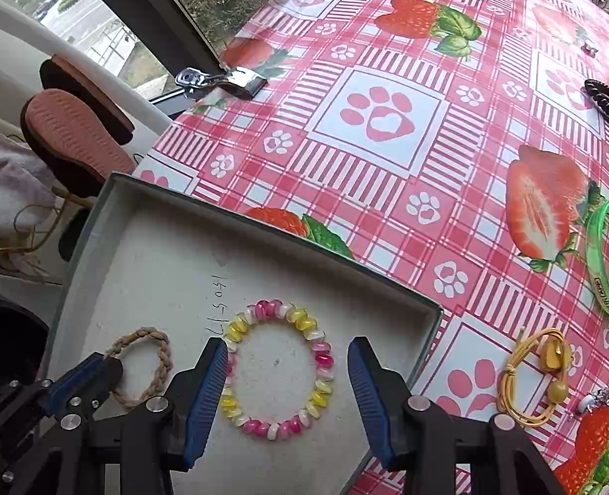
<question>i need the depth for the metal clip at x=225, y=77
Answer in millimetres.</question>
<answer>~211 millimetres.</answer>
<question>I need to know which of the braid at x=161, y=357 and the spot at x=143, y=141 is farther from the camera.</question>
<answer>The spot at x=143, y=141.</answer>
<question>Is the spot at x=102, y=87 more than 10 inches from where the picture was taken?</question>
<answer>Yes.</answer>
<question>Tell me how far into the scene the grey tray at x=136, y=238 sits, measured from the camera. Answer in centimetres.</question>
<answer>~19 centimetres.</answer>
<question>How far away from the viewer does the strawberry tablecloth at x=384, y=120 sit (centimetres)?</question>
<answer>~18 centimetres.</answer>
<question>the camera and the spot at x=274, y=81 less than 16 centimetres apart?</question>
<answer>No.</answer>
